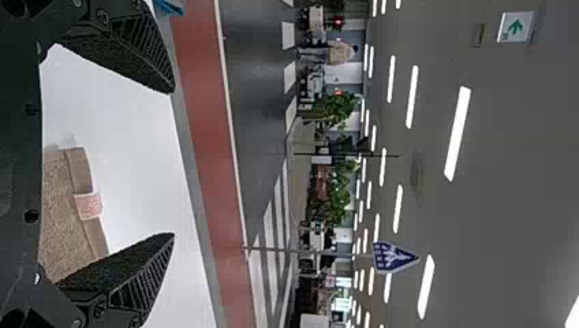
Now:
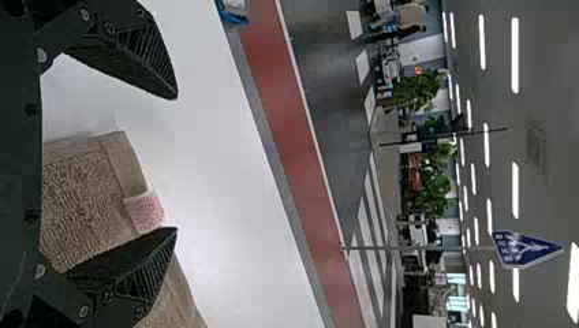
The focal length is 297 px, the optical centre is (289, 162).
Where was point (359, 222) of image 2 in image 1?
[264, 224]
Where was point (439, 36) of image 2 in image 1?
[359, 64]
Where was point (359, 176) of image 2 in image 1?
[270, 181]
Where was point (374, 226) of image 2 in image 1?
[278, 229]
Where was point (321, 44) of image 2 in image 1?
[253, 49]
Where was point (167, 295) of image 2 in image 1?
hidden
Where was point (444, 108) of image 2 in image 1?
[355, 129]
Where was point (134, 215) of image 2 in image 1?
[80, 207]
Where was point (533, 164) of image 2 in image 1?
[412, 189]
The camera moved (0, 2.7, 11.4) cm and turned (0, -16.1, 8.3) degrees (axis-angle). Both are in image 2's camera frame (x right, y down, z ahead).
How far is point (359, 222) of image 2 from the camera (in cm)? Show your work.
Match in image 1: (264, 224)
Lens distortion: small
Corrected for the turn = (264, 224) rotated by (0, 16.1, -8.3) degrees = (358, 222)
Parallax in x = 358 - 359 = -1 px, too small to triangulate
Depth by eye ~ 454.2 cm
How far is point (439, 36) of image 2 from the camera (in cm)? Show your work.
Match in image 1: (359, 64)
Lens distortion: small
Corrected for the turn = (359, 64) rotated by (0, 16.1, -8.3) degrees = (438, 37)
Parallax in x = 438 - 439 = -1 px, too small to triangulate
Depth by eye ~ 1159.2 cm
